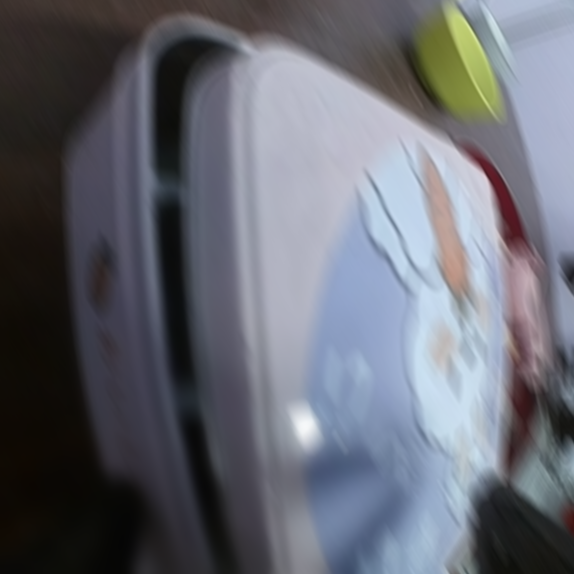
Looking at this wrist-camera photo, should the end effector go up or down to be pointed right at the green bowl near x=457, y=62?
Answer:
Up.
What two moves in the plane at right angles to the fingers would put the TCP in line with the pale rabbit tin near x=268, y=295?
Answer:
0.6 centimetres left, then 6.1 centimetres up.
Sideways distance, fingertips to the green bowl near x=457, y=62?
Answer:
12.1 centimetres right.
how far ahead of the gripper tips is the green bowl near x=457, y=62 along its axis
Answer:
27.0 centimetres.
